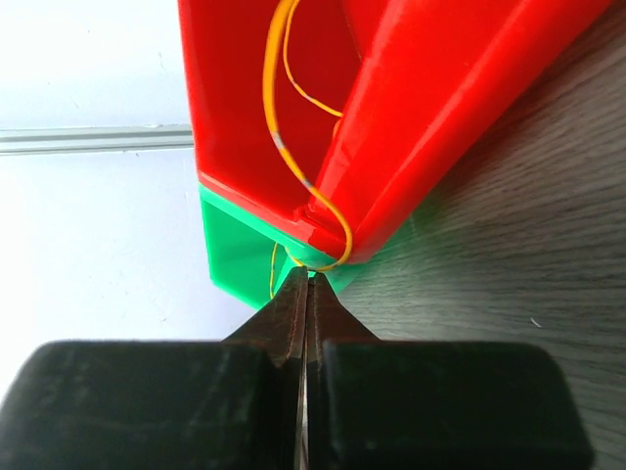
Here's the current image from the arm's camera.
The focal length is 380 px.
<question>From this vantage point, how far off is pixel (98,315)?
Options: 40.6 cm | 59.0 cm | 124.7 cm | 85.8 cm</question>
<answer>59.0 cm</answer>
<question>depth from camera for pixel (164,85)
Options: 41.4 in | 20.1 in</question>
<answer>20.1 in</answer>
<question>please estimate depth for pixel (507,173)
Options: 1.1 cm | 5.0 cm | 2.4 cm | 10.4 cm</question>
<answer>10.4 cm</answer>
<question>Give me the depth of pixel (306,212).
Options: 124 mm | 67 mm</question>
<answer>124 mm</answer>
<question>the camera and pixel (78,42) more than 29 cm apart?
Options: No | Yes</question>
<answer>Yes</answer>
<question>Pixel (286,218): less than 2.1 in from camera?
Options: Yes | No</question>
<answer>No</answer>
